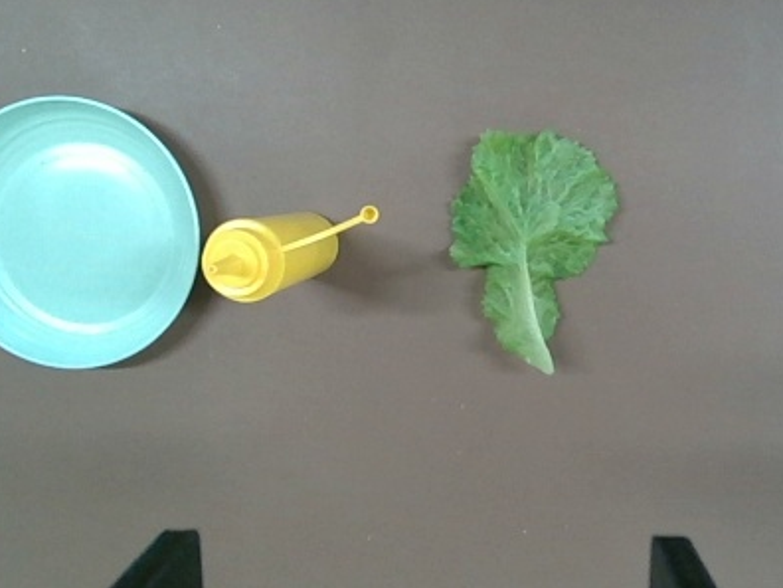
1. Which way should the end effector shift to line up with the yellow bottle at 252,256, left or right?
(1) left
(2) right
1
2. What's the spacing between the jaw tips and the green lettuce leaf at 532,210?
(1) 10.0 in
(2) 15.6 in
2
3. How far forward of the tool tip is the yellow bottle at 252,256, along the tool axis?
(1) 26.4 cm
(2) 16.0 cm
1
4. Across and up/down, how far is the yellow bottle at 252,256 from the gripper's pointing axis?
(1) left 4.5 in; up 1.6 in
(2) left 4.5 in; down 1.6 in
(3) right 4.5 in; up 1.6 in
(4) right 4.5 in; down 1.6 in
1
